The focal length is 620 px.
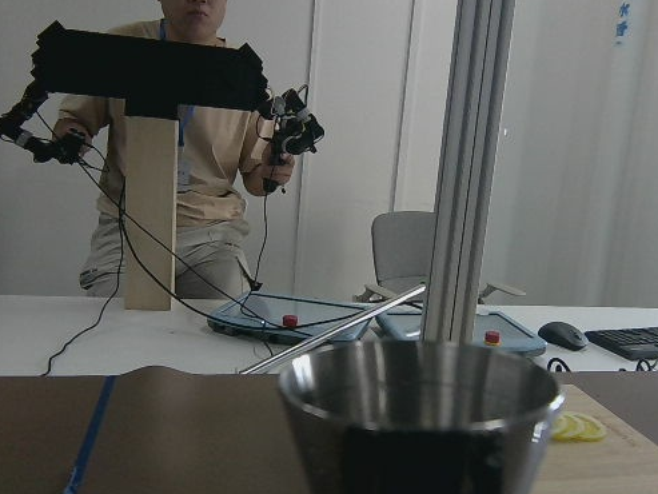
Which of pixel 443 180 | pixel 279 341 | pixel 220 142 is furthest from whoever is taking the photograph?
pixel 220 142

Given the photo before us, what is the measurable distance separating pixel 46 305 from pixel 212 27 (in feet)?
2.556

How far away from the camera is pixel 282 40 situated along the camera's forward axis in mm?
2559

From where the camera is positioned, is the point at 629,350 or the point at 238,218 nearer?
the point at 629,350

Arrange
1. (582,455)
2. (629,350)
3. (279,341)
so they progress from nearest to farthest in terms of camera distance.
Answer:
(582,455) → (279,341) → (629,350)

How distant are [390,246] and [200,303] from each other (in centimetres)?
105.7

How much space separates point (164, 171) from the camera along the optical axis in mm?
1282

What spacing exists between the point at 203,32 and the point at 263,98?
0.388 meters

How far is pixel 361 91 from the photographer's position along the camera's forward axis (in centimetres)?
266.7

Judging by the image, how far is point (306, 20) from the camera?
8.406ft

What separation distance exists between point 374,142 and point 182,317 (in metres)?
1.631

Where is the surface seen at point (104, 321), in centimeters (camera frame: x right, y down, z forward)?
(-43.6, 14.5, 122.8)

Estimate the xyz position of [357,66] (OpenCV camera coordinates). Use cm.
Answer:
(12.0, -76.7, 264.0)

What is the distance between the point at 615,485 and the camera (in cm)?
52.6

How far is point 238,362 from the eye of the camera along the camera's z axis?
3.486 feet

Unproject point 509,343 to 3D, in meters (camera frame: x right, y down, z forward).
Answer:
(0.345, 0.185, 1.173)

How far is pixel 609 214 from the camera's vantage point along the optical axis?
8.724ft

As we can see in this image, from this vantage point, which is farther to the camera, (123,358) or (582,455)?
(123,358)

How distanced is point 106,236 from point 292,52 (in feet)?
4.195

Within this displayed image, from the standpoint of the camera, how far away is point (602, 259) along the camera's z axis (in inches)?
106.08

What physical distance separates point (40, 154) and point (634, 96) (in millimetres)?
2274

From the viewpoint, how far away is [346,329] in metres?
1.134

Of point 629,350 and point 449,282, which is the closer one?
point 449,282
